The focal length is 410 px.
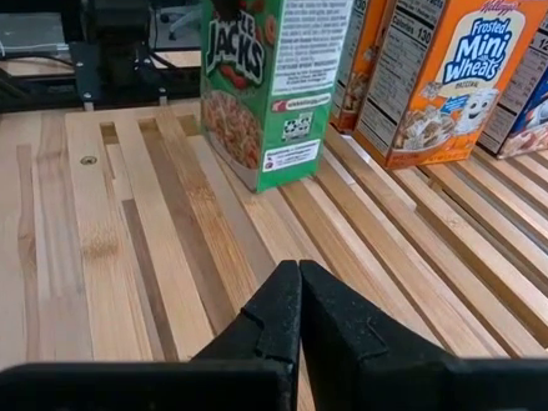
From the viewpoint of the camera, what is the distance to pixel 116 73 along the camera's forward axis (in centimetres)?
58.4

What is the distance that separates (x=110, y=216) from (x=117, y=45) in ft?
1.443

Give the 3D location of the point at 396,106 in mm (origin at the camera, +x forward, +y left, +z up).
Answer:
(251, -75, 61)

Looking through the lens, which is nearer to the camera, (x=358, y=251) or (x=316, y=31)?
(x=316, y=31)

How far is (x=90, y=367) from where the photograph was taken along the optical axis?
0.034 metres

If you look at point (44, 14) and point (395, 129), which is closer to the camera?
point (395, 129)

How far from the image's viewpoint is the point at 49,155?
498mm

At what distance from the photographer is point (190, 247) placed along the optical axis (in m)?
0.198

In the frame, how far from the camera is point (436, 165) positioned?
28.6cm

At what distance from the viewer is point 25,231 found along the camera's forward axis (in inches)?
15.78

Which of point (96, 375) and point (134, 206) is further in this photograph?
point (134, 206)

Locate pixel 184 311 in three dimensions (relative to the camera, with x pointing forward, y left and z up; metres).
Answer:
(0.170, 0.038, -0.045)

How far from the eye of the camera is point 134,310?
0.167 m

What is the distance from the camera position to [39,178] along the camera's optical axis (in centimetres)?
46.5

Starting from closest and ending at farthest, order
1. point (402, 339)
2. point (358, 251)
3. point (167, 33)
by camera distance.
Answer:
point (402, 339) → point (358, 251) → point (167, 33)

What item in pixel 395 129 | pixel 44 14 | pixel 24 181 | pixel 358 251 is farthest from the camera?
pixel 44 14

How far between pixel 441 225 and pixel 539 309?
0.209ft

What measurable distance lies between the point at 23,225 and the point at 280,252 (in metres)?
0.333

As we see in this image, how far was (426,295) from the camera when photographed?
0.644ft

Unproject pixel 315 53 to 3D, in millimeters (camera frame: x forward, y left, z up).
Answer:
(186, -19, 70)

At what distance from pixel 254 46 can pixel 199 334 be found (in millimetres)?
131

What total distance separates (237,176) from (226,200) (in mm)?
22

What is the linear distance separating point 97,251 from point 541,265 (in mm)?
233
